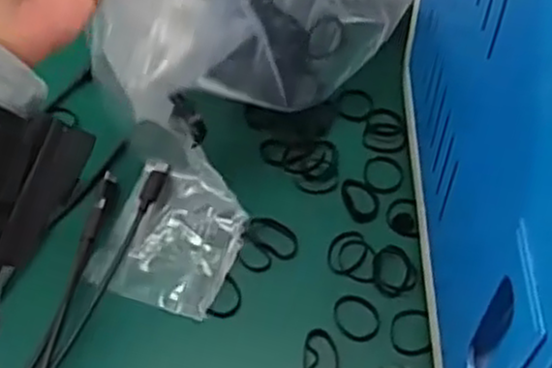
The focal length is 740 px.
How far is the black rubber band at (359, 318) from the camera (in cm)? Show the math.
Endpoints: (357, 296), (357, 342)
Physical size: about 2.6 cm
Size in pixels = 342 - 296 = 46 px
Depth = focal length * physical size / size in pixels = 740 * 2.6 / 46 = 41.8 cm
